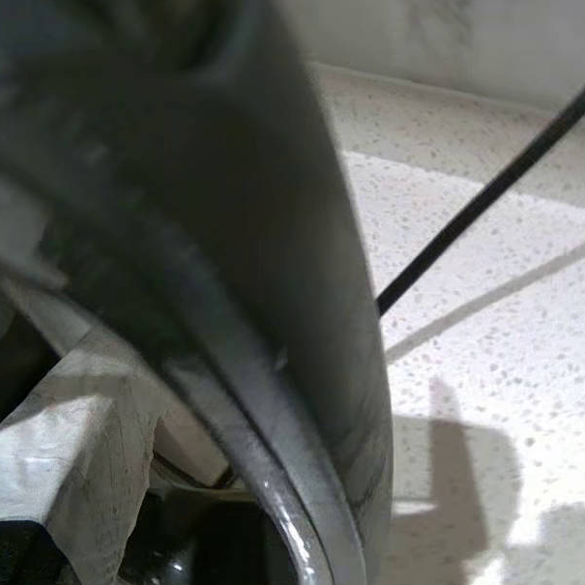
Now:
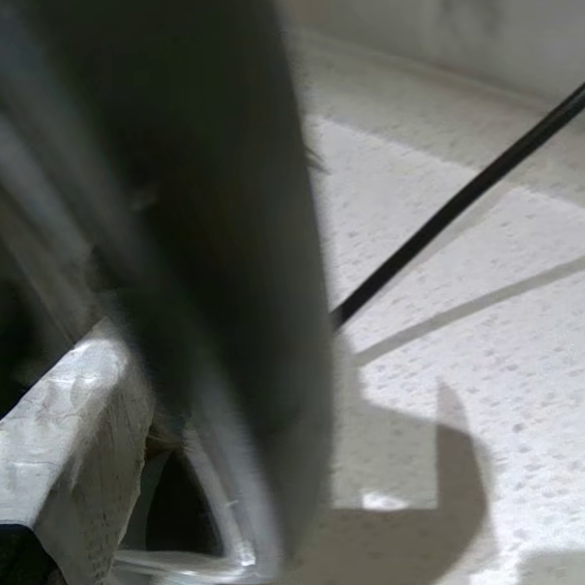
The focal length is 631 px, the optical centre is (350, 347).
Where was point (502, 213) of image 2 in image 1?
[491, 222]
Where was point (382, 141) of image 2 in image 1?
[364, 160]
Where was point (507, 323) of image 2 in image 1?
[507, 334]
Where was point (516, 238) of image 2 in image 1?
[508, 246]
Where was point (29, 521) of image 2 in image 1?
on the gripper
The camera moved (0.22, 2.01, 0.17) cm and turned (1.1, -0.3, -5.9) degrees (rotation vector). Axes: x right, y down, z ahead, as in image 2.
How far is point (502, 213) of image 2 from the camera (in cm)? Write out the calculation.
In image 1: (491, 222)
Lens distortion: small
Corrected for the turn = (491, 222) rotated by (-1.1, 0.3, 5.9) degrees = (505, 250)
Shift in y = 250 - 213 = 37 px
Pixels from centre = 250 - 347 = -97 px
Depth = (focal length * move down - pixels from centre * move ahead) / shift = (631 * 2.01 - (-97) * 0.17) / 37 = (1268.31 - (-16.49)) / 37 = 1284.8 / 37 = 34.7 cm
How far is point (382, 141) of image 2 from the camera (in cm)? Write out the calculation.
In image 1: (364, 160)
Lens distortion: small
Corrected for the turn = (364, 160) rotated by (-1.1, 0.3, 5.9) degrees = (386, 176)
Shift in y = 176 - 141 = 35 px
Pixels from centre = 176 - 347 = -171 px
Depth = (focal length * move down - pixels from centre * move ahead) / shift = (631 * 2.01 - (-171) * 0.17) / 35 = (1268.31 - (-29.07)) / 35 = 1297.38 / 35 = 37.1 cm
